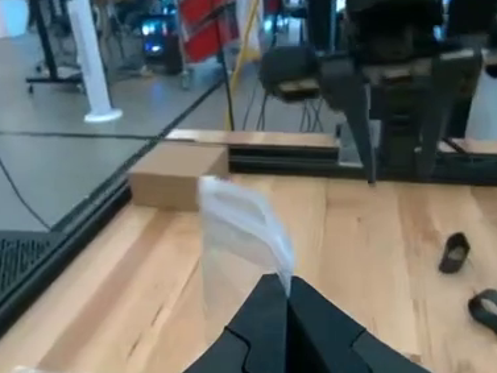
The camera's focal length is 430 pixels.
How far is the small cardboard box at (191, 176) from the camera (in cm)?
59.2
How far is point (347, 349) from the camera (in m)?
0.067
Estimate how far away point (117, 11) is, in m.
4.276
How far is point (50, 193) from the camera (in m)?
2.361
